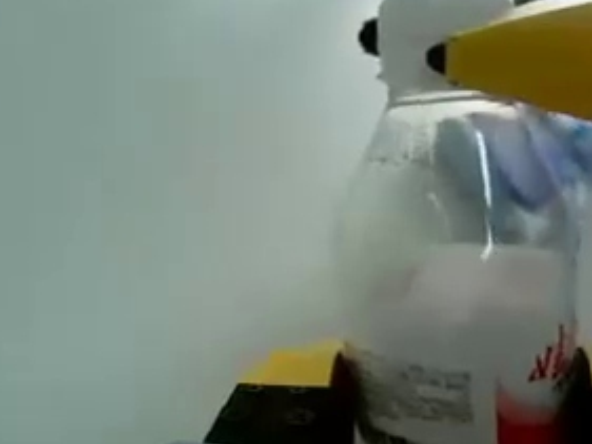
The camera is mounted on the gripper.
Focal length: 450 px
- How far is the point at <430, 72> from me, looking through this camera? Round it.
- The camera is 9 centimeters from the point at <430, 72>.
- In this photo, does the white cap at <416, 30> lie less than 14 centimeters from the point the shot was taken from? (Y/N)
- Y
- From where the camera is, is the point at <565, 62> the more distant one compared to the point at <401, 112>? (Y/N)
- N
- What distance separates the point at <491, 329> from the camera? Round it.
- The camera is 7 centimeters from the point at <491, 329>.
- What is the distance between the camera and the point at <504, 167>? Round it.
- Approximately 8 centimeters.
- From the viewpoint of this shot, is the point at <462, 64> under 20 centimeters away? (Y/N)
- Y
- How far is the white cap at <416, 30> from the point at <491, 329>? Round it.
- roughly 6 centimeters
